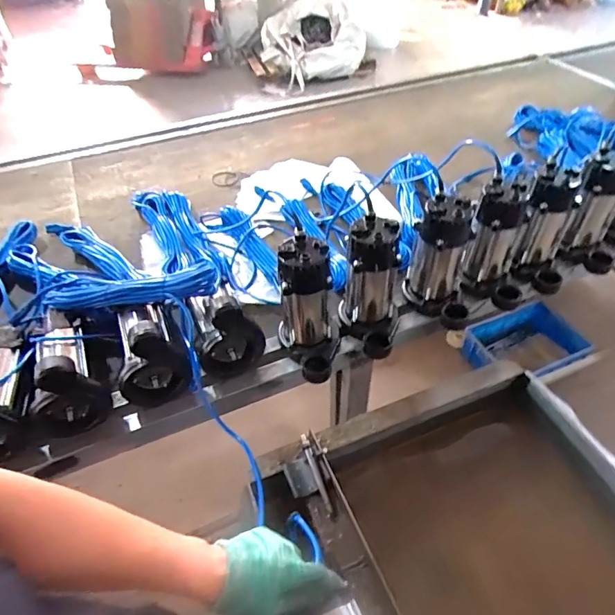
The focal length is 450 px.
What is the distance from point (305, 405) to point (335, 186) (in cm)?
99.1

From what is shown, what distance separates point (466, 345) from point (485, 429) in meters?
0.897

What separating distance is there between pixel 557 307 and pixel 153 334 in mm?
2089

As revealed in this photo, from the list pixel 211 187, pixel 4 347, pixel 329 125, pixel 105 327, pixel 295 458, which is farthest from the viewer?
pixel 329 125

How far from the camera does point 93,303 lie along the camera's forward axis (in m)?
0.902

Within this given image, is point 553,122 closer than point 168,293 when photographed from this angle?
No

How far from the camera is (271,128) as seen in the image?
1.658 meters

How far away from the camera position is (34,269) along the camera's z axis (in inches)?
41.24

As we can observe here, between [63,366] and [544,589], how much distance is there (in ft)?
2.872

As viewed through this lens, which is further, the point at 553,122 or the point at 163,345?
the point at 553,122

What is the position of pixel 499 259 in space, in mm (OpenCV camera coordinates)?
(405, -101, 952)

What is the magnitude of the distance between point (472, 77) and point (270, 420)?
1661mm

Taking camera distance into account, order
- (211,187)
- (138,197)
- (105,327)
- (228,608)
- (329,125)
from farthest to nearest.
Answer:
(329,125) → (211,187) → (138,197) → (105,327) → (228,608)

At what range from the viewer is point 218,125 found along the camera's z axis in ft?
5.624

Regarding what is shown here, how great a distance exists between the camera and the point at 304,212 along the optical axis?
3.915ft

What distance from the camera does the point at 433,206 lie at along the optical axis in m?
0.836

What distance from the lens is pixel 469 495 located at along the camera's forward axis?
0.914 m

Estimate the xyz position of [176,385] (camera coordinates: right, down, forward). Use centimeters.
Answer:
(-23.7, 14.1, 82.1)

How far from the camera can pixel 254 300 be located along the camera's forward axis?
1.005 metres

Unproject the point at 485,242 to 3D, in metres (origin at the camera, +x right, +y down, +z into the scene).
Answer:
(0.372, -0.137, 0.944)

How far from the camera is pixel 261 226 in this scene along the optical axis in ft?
3.799

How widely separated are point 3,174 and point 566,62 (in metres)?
2.276

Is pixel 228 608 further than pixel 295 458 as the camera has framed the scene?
No
